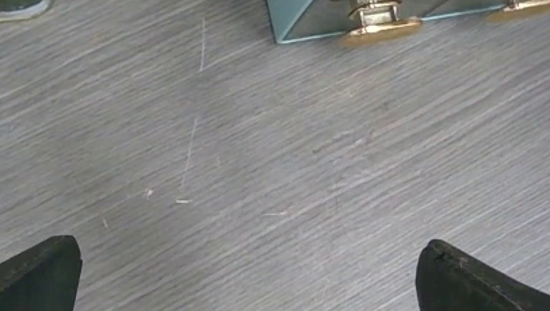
Please report the distance between the lens and the surface at [133, 79]. Report lengths in m. -> 0.298 metres
Could you estimate how far the surface at [304, 273] is from the camera? Report lengths in m. -> 0.306 metres
Is the surface at [61, 25] nearer to the camera than the surface at [469, 85], or the other way round? -> The surface at [61, 25]
